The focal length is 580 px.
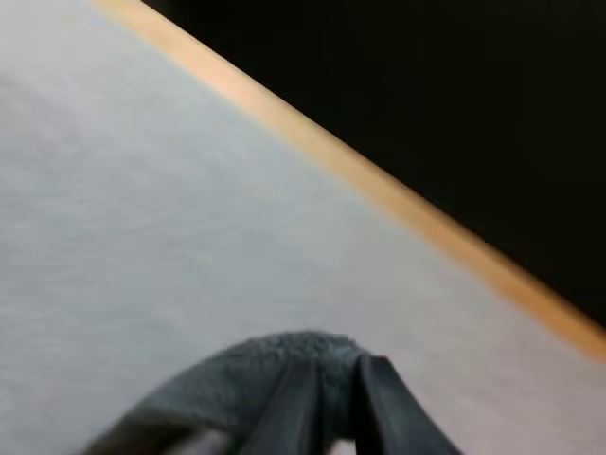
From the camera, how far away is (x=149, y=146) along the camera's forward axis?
576 millimetres

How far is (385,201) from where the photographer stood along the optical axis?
0.663 meters

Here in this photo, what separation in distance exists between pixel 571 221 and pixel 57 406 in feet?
1.964

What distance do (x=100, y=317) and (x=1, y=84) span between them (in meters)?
0.259

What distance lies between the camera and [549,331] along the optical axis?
2.076ft

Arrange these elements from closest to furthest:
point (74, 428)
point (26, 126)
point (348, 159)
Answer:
1. point (74, 428)
2. point (26, 126)
3. point (348, 159)

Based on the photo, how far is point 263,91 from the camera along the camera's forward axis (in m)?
0.688

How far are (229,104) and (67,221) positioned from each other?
236 mm

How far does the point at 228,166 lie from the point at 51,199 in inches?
6.88

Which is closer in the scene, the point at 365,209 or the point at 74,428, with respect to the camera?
the point at 74,428

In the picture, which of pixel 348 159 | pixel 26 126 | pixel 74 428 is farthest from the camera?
pixel 348 159

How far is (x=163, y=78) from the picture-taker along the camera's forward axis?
63.6cm

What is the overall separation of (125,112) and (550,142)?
478 mm

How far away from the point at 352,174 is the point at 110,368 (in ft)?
1.137

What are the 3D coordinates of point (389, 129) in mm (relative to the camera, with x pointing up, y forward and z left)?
(140, 753, -104)

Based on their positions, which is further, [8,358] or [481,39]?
[481,39]

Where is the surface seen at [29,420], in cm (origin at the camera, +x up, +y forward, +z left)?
(-12.9, 40.6, 19.6)

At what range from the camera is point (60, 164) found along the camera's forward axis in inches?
20.77

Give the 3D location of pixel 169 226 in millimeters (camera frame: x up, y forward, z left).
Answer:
(9, 536, 130)

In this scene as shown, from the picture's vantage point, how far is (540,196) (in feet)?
2.342

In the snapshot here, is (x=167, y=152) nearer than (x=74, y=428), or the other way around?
(x=74, y=428)

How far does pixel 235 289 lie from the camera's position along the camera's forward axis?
0.526 meters

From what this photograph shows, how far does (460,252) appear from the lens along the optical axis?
2.132 ft
